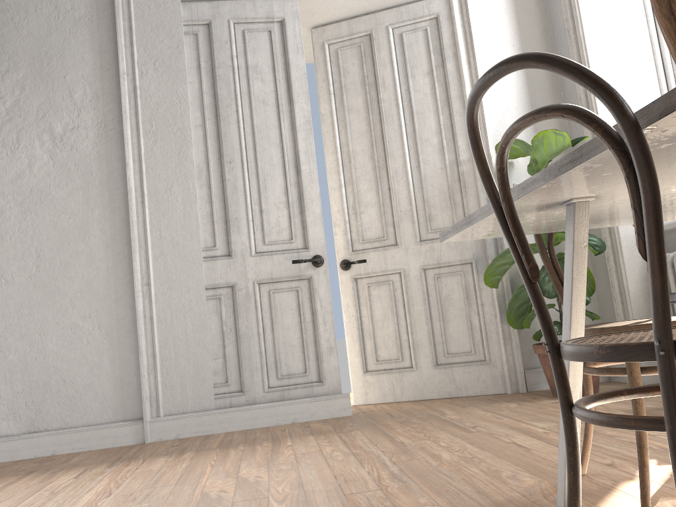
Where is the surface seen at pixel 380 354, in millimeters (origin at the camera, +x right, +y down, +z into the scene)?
(297, 671, 4080)

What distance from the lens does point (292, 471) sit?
228 centimetres

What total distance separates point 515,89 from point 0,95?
3383mm

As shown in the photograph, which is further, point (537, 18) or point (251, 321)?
point (537, 18)

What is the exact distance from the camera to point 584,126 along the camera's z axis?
86cm

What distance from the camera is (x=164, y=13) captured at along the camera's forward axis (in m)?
3.87

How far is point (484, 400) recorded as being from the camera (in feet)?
11.9

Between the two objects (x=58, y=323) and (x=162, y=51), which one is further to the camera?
(x=162, y=51)

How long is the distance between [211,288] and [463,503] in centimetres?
240

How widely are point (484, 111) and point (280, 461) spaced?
2.70 meters

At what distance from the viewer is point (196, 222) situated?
3701 millimetres

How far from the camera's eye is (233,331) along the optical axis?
3676 millimetres

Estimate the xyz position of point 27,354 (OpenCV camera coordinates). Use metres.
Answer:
(-1.84, 0.57, 3.47)

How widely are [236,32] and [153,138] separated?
93 centimetres

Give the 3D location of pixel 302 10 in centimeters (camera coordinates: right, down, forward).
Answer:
(-26, -178, 421)

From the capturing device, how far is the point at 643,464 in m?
1.44

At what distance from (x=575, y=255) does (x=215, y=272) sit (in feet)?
8.85

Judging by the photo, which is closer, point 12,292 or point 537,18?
point 12,292

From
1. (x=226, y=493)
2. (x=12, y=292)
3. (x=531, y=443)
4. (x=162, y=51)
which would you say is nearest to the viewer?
(x=226, y=493)

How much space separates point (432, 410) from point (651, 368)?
2.06 meters

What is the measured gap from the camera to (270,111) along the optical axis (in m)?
3.91

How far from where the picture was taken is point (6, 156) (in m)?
3.62

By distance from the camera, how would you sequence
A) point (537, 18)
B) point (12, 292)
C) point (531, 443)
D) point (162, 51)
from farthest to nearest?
point (537, 18), point (162, 51), point (12, 292), point (531, 443)
